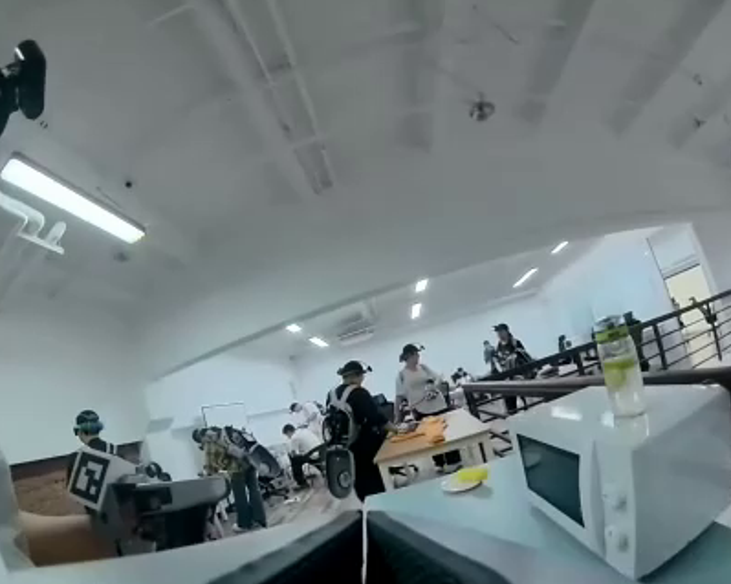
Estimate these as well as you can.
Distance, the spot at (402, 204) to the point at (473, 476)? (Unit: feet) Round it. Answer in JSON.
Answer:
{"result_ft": 9}
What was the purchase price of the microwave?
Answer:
The photo cannot tell.
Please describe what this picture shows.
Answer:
The picture shows a tilted, wide-angle view of a large white room where several people, some wearing headgear, stand or work near tables and equipment, with a white microwave in the foreground and a clear container on top of it.
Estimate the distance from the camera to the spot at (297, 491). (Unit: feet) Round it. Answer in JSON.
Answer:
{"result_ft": 11}
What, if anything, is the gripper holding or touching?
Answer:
The gripper does not appear to be holding anything.
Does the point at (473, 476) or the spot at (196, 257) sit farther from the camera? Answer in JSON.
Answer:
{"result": "spot at (196, 257)"}
